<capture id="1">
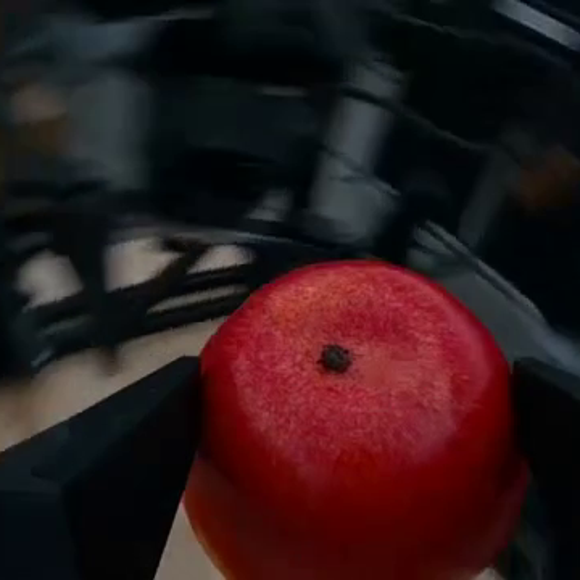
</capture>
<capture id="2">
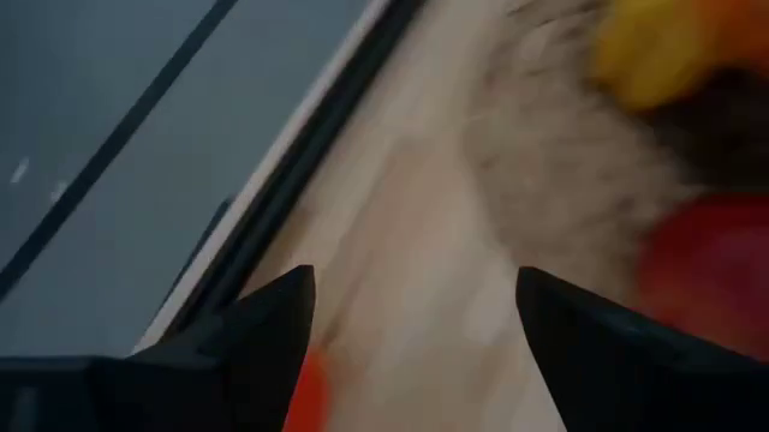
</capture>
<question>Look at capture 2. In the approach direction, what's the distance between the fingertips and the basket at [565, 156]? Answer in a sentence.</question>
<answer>Measured along the approach axis, the fingertips are short of the basket at [565, 156] by 154 millimetres.</answer>
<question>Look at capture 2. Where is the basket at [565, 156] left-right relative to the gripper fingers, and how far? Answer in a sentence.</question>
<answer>Measured left/right from the fingertips, the basket at [565, 156] sits 105 millimetres right.</answer>
